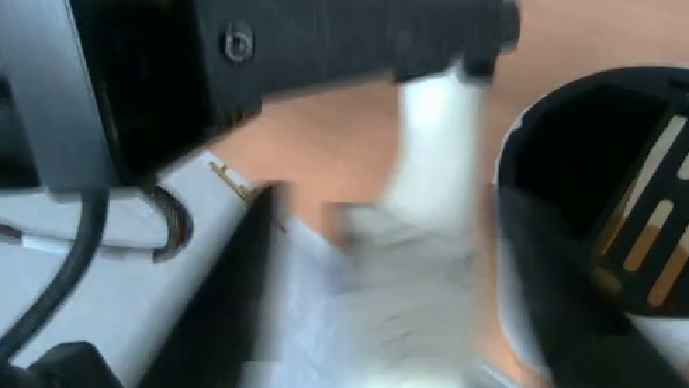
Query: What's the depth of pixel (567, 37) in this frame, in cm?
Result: It's roughly 56.1 cm from the lens.
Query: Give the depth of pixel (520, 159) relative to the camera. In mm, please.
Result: Roughly 250 mm from the viewpoint.
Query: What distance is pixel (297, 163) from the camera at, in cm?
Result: Maybe 59.7 cm.
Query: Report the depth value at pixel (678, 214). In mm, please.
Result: Looks like 220 mm.
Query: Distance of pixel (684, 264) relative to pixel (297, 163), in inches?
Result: It comes to 17.8 in.
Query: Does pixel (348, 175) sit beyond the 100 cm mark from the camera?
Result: no
